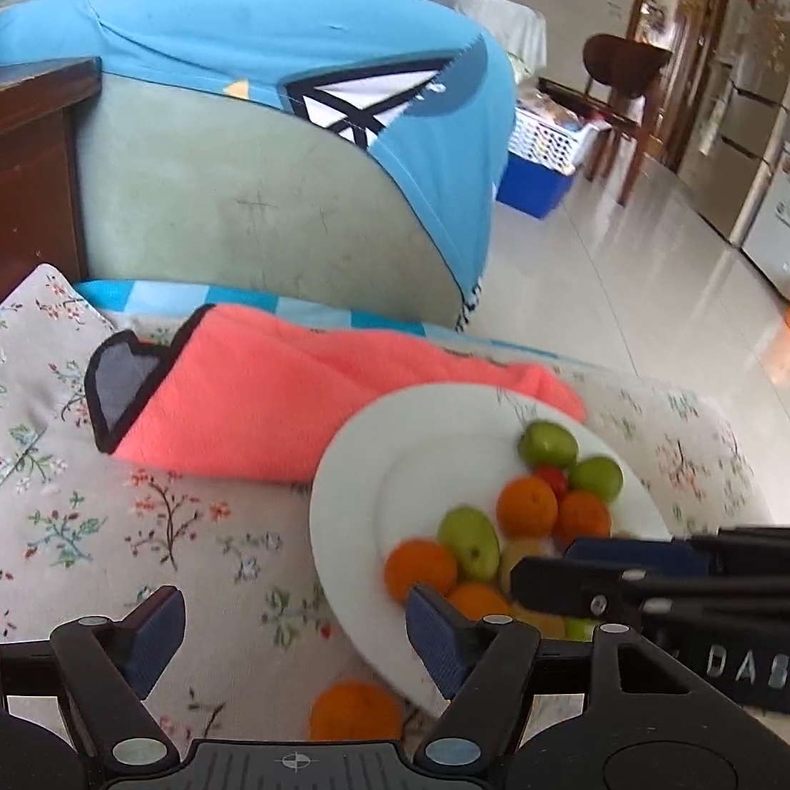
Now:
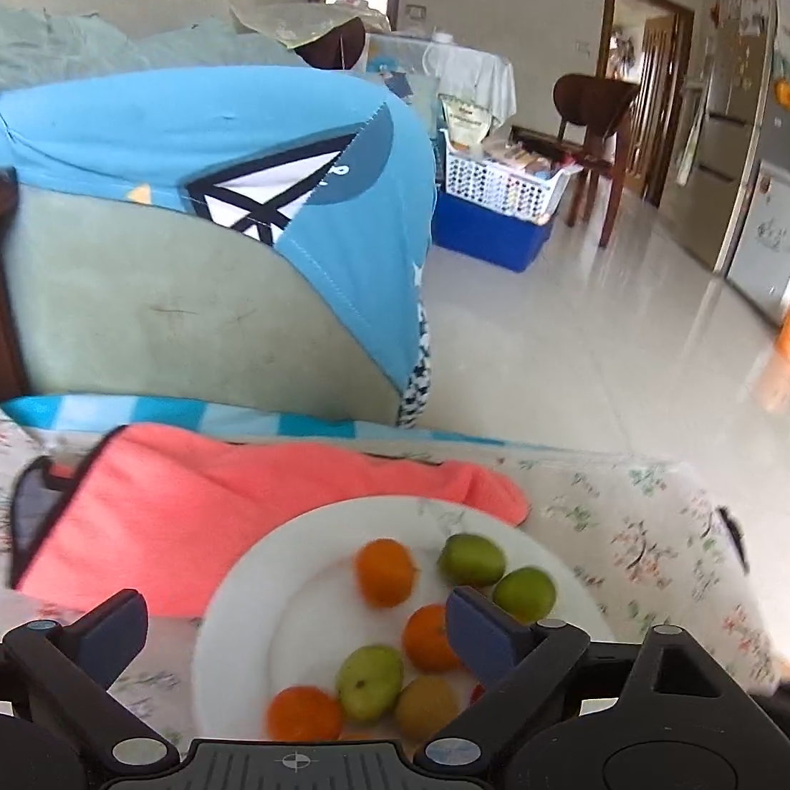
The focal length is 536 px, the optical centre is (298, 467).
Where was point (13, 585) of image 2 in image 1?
[103, 449]
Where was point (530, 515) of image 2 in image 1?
[587, 418]
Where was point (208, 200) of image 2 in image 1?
[307, 100]
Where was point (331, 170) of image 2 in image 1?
[429, 86]
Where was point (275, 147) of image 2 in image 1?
[377, 59]
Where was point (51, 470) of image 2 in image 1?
[141, 342]
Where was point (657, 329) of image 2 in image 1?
[671, 289]
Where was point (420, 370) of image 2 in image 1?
[474, 287]
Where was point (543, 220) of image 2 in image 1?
[568, 170]
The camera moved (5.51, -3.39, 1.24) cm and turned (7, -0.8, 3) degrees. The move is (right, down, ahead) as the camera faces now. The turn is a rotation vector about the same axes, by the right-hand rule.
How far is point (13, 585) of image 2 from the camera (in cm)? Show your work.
Match in image 1: (103, 449)
Lens distortion: too large to triangulate
Depth ≈ 23.7 cm
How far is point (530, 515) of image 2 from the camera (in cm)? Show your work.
Match in image 1: (587, 418)
Lens distortion: too large to triangulate
Depth ≈ 32.3 cm
